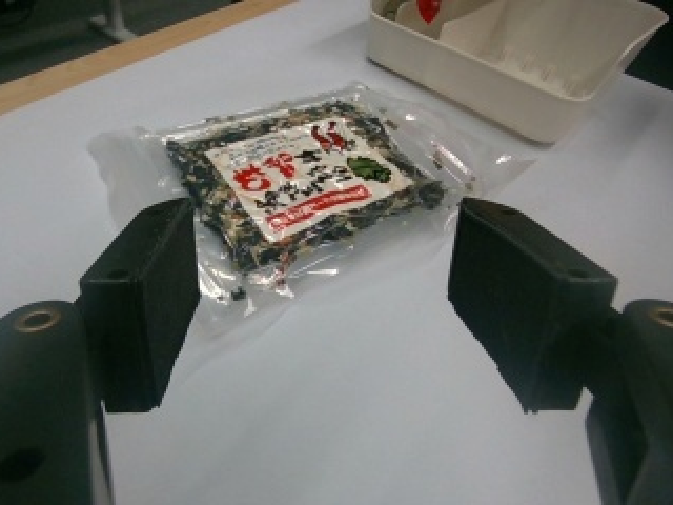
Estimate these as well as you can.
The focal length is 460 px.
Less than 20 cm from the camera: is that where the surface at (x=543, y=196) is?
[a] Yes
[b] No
b
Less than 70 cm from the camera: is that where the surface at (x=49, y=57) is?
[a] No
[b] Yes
a
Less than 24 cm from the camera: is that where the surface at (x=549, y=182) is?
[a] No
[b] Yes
a
